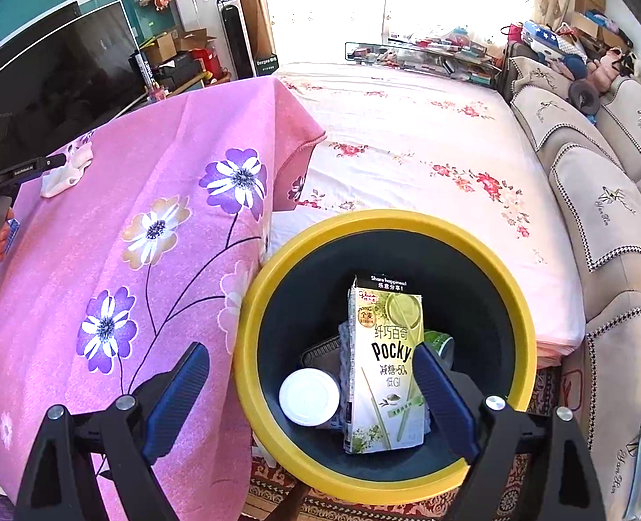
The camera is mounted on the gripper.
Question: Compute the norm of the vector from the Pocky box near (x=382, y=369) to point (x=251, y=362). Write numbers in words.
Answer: One hundred seventeen millimetres

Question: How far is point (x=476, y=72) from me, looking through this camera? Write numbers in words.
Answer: One thousand five hundred eighteen millimetres

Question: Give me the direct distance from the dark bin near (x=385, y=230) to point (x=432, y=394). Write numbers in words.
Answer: One hundred seventy-three millimetres

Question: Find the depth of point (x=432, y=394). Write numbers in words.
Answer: Eighty-six millimetres

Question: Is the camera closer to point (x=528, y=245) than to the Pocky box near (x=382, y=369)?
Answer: No

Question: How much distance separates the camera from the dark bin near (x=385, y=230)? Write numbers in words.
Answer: Two hundred forty millimetres

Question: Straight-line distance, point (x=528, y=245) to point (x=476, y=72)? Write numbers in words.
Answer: One thousand six hundred eighty millimetres

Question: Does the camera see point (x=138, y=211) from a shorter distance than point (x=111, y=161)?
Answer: Yes

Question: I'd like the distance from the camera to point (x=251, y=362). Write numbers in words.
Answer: One hundred seventy-nine millimetres

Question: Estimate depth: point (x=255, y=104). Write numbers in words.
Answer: Two hundred sixty millimetres

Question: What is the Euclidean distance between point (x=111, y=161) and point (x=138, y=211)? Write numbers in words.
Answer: One hundred fifty-seven millimetres

